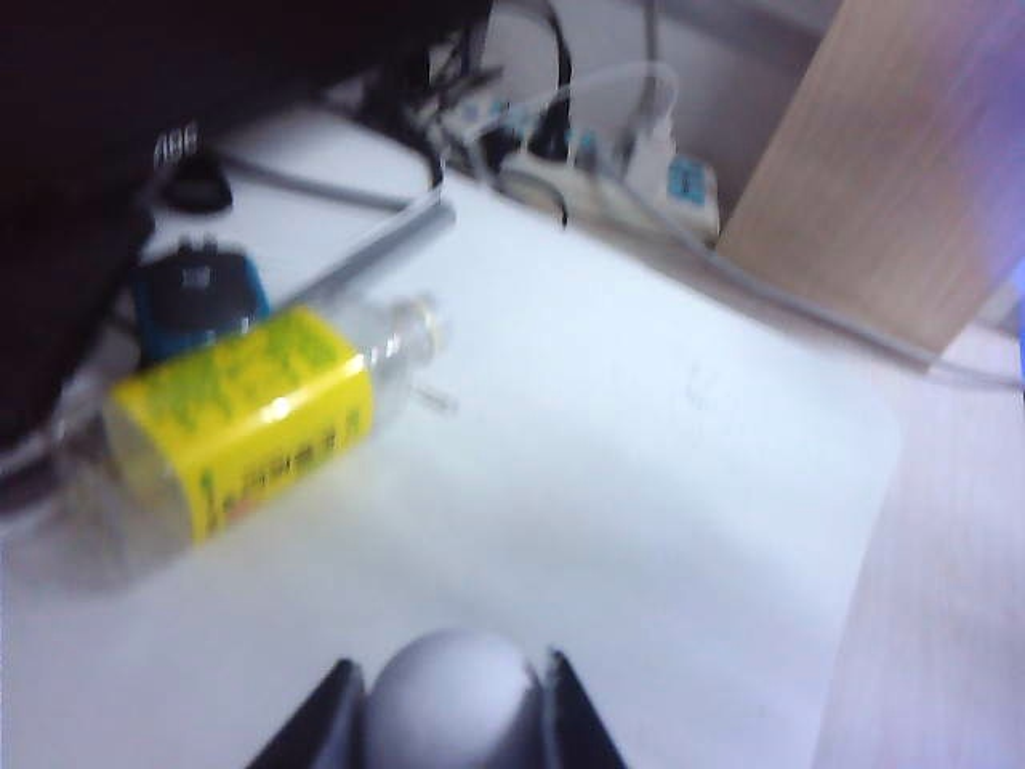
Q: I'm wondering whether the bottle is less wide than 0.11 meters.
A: yes
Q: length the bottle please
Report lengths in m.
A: 0.167 meters
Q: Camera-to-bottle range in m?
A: 0.253 meters
